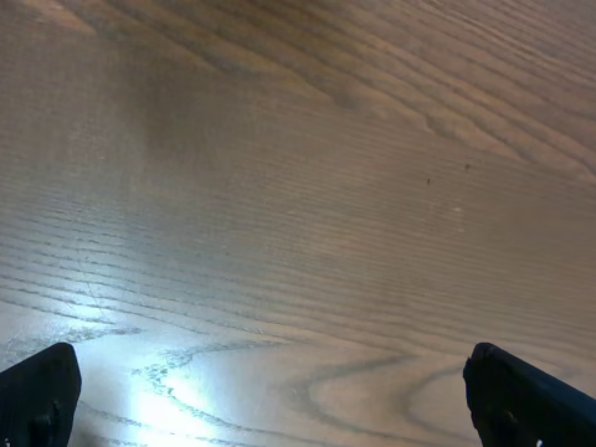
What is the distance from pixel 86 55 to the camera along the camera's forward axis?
23.7cm

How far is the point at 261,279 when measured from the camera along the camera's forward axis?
0.29 meters

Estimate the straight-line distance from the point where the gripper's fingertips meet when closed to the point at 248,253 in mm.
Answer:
196

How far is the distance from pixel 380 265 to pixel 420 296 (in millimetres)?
48

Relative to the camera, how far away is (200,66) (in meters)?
0.26

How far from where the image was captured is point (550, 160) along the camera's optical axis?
0.37 m

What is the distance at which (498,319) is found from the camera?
373mm

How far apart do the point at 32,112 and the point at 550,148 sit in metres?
0.40

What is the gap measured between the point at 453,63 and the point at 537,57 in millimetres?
83

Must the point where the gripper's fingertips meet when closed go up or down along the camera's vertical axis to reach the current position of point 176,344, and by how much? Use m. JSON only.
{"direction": "down", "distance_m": 0.052}

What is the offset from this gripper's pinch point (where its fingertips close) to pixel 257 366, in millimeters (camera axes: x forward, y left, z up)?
(207, 23, -74)

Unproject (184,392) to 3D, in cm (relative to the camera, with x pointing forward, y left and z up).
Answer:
(28.6, 8.3, -12.3)

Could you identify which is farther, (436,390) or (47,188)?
(436,390)

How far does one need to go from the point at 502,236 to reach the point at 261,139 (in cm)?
22.9

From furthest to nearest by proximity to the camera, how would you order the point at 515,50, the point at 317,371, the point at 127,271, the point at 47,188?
the point at 515,50 > the point at 317,371 > the point at 127,271 > the point at 47,188

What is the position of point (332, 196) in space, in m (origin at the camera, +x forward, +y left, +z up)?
(0.304, -0.025, 0.020)

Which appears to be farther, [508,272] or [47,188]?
[508,272]

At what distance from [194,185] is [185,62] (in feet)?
0.26

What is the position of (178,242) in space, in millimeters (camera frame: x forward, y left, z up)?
(271, 82, -13)

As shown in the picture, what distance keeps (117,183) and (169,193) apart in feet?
0.11

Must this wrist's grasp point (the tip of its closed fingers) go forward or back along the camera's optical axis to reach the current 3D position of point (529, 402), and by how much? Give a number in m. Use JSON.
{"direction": "back", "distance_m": 0.021}

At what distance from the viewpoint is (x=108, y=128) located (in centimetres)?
24.7

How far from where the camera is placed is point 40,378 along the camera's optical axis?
8.0 centimetres

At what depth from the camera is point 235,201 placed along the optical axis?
28.0 cm

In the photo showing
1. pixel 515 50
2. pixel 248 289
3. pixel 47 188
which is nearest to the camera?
pixel 47 188

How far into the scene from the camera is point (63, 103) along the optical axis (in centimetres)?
23.7

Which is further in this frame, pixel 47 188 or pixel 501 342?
pixel 501 342
